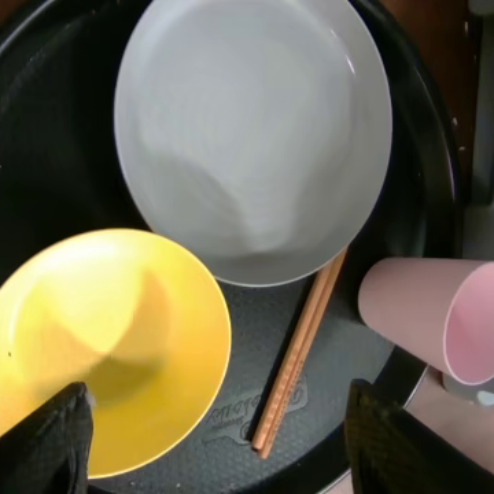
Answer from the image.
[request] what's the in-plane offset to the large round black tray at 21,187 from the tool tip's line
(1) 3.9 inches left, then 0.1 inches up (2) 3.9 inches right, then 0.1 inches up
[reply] 1
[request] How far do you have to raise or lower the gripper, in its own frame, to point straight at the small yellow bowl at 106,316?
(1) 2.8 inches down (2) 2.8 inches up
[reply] 1
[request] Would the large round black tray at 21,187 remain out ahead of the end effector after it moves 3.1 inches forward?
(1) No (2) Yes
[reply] 2
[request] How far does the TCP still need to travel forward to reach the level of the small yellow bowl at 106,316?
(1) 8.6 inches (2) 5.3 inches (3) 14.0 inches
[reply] 2
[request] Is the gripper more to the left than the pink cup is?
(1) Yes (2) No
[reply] 1
